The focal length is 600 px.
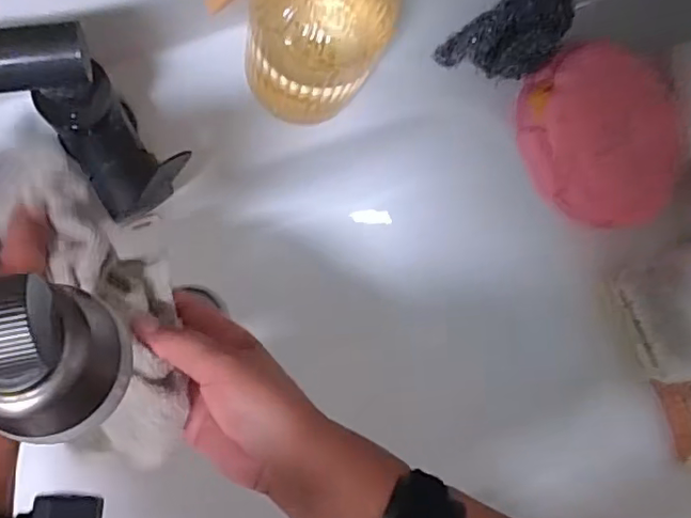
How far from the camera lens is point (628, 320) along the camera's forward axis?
0.44m

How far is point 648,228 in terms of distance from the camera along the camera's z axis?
431 mm

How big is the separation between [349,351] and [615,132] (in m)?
0.26

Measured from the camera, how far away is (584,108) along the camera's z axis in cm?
41.0

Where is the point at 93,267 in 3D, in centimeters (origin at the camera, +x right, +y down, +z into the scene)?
(-13.6, 0.5, 31.5)

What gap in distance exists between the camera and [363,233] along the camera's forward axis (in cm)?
51.6

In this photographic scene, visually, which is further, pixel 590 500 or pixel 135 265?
pixel 590 500

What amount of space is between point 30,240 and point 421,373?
0.32m

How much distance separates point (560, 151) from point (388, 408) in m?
0.24

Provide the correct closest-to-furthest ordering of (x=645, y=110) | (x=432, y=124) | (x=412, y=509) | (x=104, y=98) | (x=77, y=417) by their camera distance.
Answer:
(x=77, y=417), (x=412, y=509), (x=104, y=98), (x=645, y=110), (x=432, y=124)

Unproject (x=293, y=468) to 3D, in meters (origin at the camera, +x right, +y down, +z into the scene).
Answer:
(-0.028, 0.112, 0.310)

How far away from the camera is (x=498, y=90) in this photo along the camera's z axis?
1.464 ft

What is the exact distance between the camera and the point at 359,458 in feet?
1.02

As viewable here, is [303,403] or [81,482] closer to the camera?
[303,403]

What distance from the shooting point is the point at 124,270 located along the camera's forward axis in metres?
0.35

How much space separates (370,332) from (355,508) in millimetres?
236

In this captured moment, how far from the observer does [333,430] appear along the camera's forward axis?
322mm

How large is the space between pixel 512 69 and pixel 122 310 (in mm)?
303

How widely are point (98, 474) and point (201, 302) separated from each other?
176 mm

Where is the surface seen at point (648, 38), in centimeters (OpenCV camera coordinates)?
(21.3, -15.3, 46.5)

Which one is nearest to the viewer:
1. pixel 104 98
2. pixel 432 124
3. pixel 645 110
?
pixel 104 98

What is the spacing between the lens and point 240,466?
32.1 cm

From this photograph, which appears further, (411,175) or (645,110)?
(411,175)
